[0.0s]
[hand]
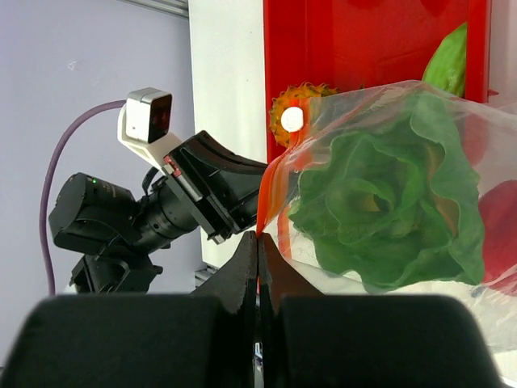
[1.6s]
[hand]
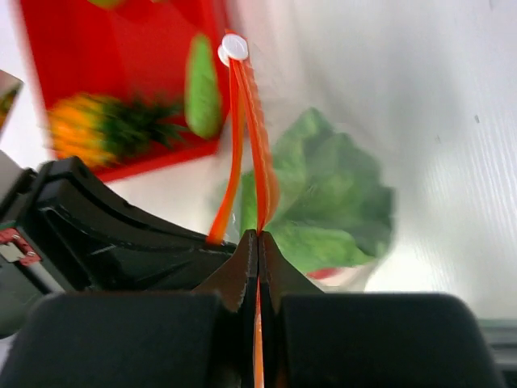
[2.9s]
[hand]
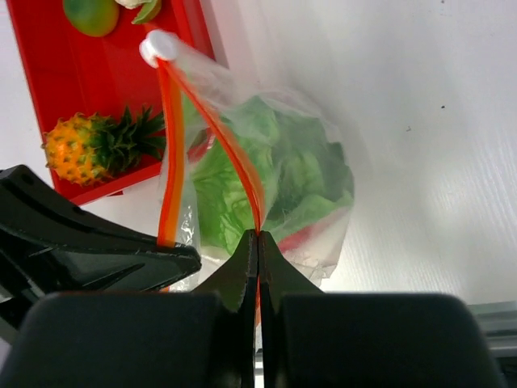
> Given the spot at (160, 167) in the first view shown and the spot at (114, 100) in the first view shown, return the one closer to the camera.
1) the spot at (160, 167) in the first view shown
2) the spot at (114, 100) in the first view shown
1)
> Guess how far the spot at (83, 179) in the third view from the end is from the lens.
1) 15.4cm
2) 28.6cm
2)
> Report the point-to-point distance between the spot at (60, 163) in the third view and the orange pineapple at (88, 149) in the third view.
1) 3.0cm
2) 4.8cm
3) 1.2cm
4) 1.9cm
2)
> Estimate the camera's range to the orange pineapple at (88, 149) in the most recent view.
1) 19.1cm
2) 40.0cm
2)
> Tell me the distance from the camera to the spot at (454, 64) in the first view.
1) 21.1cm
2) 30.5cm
2)
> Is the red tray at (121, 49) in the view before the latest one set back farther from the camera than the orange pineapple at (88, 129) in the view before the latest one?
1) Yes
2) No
1)
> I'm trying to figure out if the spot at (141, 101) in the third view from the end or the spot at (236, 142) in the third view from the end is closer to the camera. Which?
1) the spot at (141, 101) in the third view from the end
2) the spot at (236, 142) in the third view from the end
1)
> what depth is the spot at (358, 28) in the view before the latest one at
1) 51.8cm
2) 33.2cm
2)
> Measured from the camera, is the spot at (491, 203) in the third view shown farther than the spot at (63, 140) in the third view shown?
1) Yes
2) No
2)
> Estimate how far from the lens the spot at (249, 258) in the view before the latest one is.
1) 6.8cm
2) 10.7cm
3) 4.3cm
2)
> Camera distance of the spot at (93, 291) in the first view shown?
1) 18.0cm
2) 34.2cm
2)
